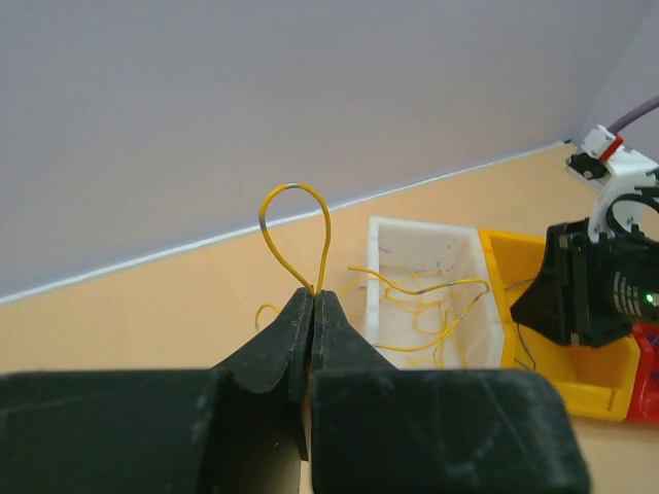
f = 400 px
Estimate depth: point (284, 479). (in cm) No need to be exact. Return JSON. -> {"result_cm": 7}
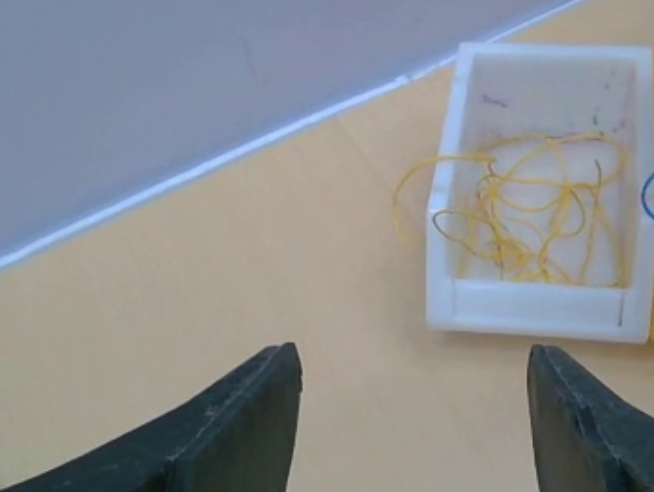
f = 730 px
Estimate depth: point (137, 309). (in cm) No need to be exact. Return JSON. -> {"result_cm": 49}
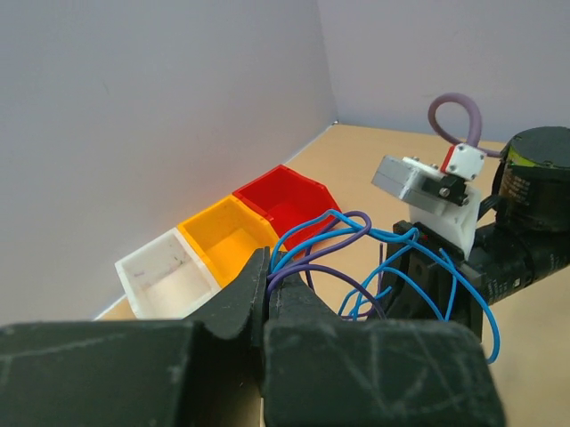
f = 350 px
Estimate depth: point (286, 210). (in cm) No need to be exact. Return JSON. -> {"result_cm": 71}
